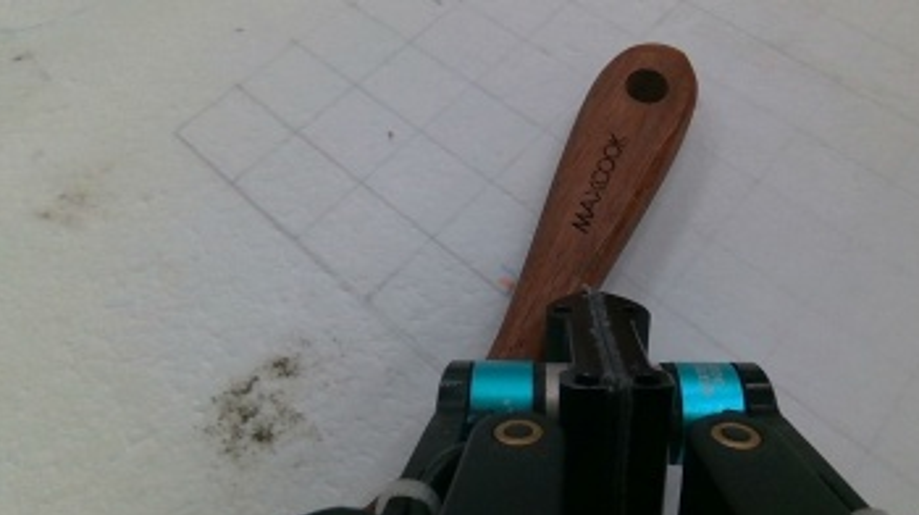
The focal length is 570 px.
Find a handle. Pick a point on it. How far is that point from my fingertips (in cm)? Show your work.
Where the fingertips would meet: at (584, 353), depth ~ 11.4 cm
Handle: at (597, 198), depth ~ 10.2 cm
Forward = object depth - fingertip depth = 10.2 - 11.4 = -1.2 cm
Right of the fingertips ~ 0.1 cm
Down from the fingertips ~ -2.8 cm
Straight-line distance = sqrt(forward**2 + right**2 + down**2) = sqrt((-1.2)**2 + 0.1**2 + (-2.8)**2) = 3.0 cm
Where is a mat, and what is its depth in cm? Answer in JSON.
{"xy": [261, 395], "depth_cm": 11.4}
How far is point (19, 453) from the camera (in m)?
0.110
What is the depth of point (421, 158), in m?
0.137
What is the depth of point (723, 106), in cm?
14.2
